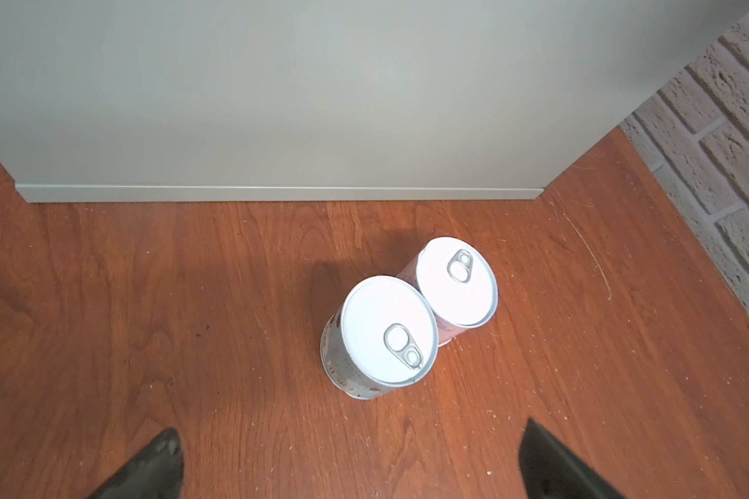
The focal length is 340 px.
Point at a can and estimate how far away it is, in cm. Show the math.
Position in the image: (380, 337)
Edges: (345, 392), (418, 291)
Apparent size = √((418 − 345)² + (392 − 291)²) = 125 px
Physical size ≈ 9.0 cm
Distance from the camera = focal length × physical size / apparent size = 340 × 9.0 / 125 = 24.5 cm
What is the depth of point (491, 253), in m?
0.390
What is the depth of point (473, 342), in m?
0.331
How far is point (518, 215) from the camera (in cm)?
43.3
